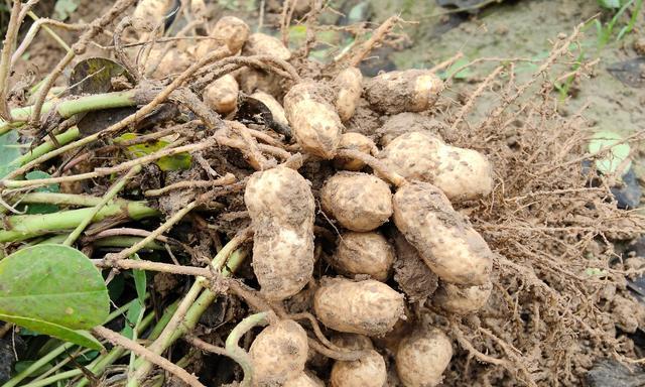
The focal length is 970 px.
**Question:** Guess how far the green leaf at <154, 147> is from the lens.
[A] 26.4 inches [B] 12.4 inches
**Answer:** B

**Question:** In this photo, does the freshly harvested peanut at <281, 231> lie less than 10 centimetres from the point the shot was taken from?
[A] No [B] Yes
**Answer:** A

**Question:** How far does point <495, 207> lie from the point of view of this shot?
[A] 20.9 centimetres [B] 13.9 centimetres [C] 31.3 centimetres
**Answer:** C

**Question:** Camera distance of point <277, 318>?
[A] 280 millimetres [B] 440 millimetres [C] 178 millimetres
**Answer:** A

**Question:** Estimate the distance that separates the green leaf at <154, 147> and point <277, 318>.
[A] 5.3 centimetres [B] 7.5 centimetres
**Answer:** B

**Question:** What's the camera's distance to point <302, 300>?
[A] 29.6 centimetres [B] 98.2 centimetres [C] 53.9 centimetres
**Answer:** A

